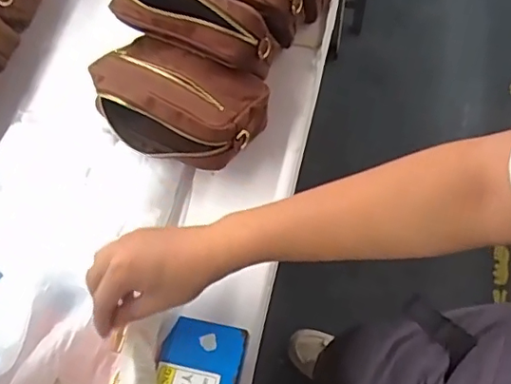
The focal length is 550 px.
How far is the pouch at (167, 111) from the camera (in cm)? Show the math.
Edges: (88, 67), (261, 131)
Actual size: about 20.9 cm
Apparent size = sqrt((261 - 88)^2 + (131 - 67)^2) = 184 px
Depth = focal length * actual size / apparent size = 550 * 20.9 / 184 = 62.5 cm
